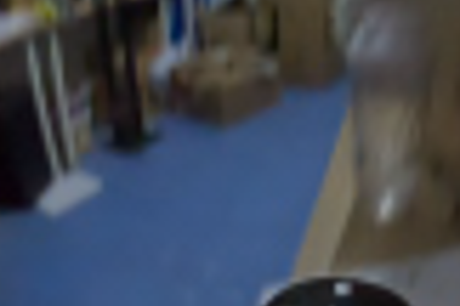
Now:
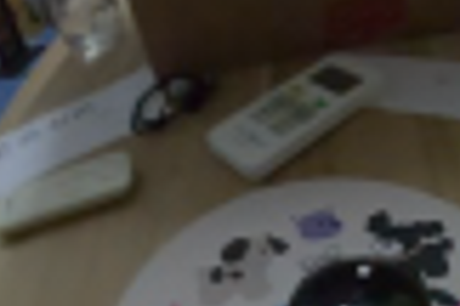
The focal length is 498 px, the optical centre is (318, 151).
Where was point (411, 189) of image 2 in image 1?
out of view
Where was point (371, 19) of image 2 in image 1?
out of view
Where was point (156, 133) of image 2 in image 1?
out of view
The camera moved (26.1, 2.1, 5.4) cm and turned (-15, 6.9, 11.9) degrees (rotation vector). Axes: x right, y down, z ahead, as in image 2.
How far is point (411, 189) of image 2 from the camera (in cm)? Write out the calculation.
Same point in image 1: out of view, so can't triangulate
Depth: about 30.2 cm
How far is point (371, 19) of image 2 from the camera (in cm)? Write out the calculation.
Same point in image 1: out of view, so can't triangulate
Depth: about 42.5 cm
